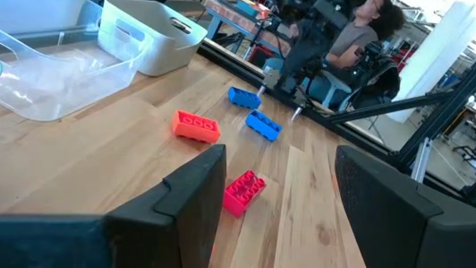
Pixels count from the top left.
| jaws-to-red block at (242, 192) translation | 0.031 m to the left, 0.152 m down, 0.191 m forward |
| fingers to the blue block at (259, 121) forward along the approach axis | 0.397 m |
